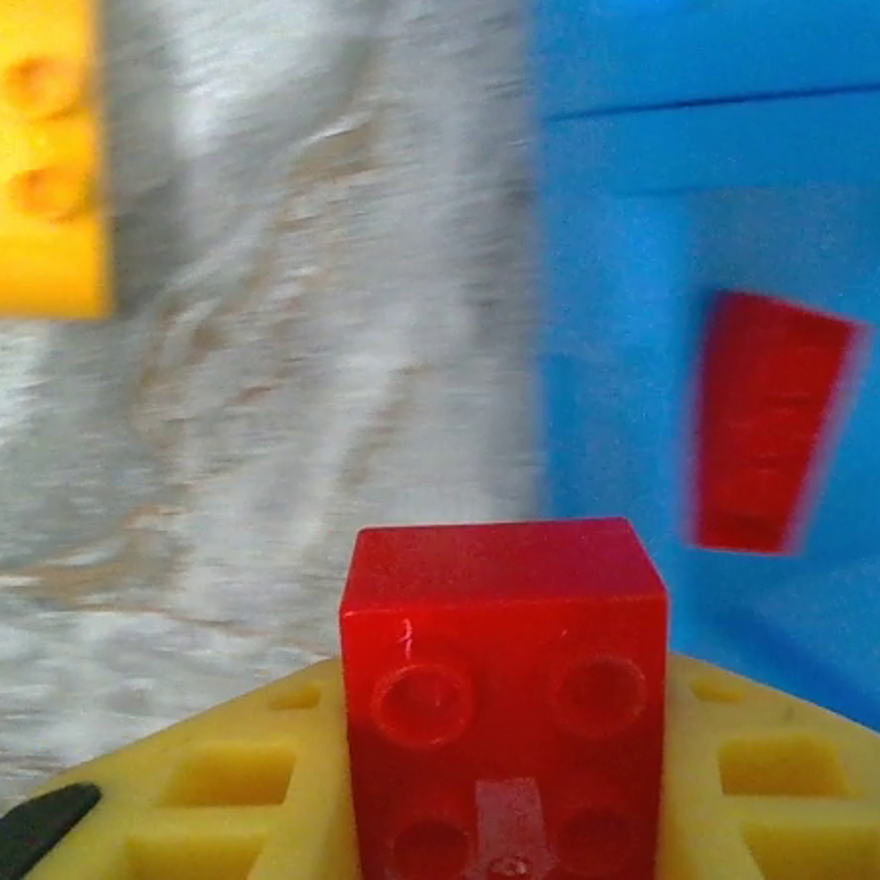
[request] Suppose the red plastic brick at (778, 356) gets packed so it sits right over the red lego at (506, 644). In the photo, does the red plastic brick at (778, 356) move left or right? Return JSON.
[reply] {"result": "left"}
[request] With the camera turned upside down around its lens axis, which side of the red plastic brick at (778, 356) would the red lego at (506, 644) be on, right or left? Return JSON.
[reply] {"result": "right"}
[request] If I tell someone to run a cable straight from the camera to one object, which needs more cable, the red plastic brick at (778, 356) or the red lego at (506, 644)? Return JSON.
[reply] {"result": "the red plastic brick"}
